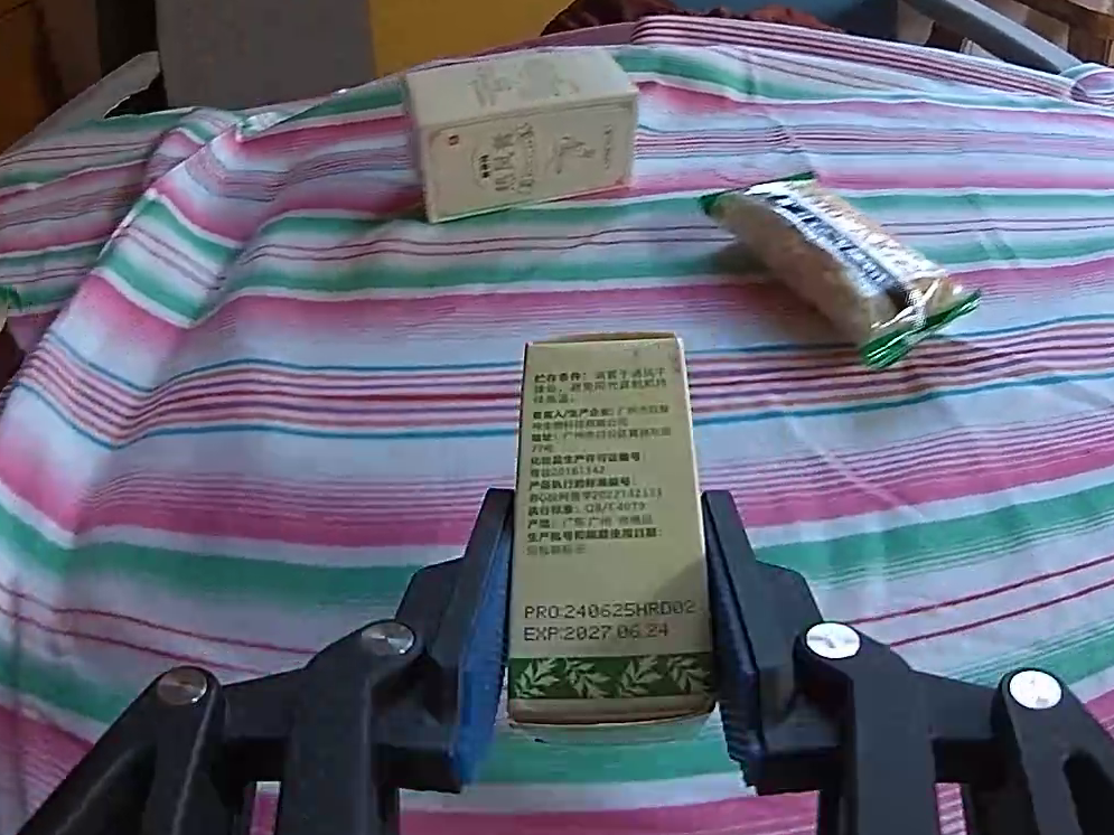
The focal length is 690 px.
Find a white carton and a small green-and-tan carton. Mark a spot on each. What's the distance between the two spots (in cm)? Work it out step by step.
White carton: at (522, 149), depth ≈ 28.1 cm
Small green-and-tan carton: at (608, 507), depth ≈ 10.7 cm
Offset in the image plane ≈ 10.9 cm
Depth offset = 28.1 − 10.7 = 17.4 cm
Total distance = √(offset in the image plane² + depth offset²) = √(10.9² + 17.4²) = 20.5 cm
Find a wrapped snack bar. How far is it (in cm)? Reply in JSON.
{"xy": [841, 255], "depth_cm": 22.8}
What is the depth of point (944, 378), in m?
0.210
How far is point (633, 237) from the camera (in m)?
0.281
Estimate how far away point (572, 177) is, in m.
0.300
